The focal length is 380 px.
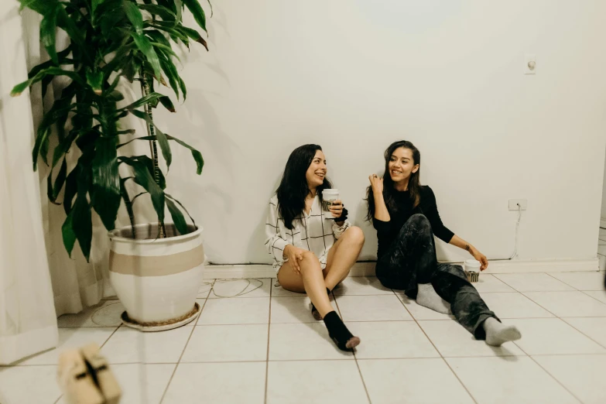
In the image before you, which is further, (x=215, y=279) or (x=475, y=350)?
(x=215, y=279)

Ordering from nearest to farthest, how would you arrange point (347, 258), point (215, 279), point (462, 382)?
point (462, 382) → point (347, 258) → point (215, 279)

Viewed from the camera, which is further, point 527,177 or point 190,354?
point 527,177

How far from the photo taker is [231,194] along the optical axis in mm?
2230

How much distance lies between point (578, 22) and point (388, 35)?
1.10 meters

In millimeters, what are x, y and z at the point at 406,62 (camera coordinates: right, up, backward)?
(590, 795, -2172)

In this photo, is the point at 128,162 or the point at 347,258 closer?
the point at 128,162

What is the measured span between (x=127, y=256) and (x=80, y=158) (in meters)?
0.43

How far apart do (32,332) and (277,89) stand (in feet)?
5.24

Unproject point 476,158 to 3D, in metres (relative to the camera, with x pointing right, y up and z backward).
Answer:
(1.04, 0.26, -2.28)

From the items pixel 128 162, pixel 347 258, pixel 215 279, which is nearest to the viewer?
pixel 128 162

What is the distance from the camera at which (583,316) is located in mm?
1800

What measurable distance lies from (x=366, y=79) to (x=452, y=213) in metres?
0.96

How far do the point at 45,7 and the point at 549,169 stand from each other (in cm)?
264

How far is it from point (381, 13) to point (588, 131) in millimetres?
1432

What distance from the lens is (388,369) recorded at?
4.54ft

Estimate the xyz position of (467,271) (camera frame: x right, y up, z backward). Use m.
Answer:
(0.96, -0.40, -2.22)

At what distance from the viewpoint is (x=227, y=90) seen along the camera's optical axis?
213 cm

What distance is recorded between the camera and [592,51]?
2209 millimetres

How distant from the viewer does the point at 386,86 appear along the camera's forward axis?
2.19m

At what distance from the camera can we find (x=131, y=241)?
1581 mm

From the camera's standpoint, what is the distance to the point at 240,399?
4.05ft

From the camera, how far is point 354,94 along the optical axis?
2180mm
